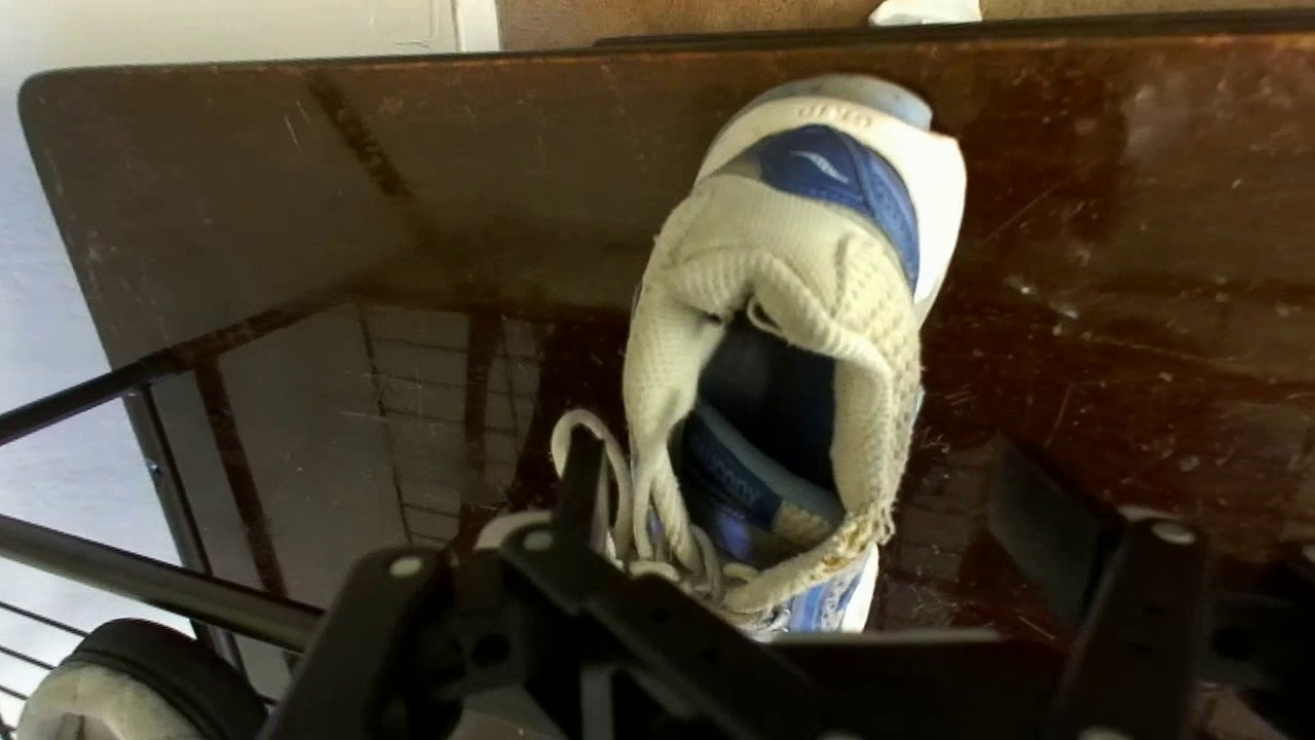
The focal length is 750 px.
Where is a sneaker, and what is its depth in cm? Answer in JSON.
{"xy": [810, 232], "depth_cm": 16.7}
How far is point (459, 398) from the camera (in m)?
0.38
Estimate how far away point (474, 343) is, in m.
0.36
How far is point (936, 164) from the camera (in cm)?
22.6
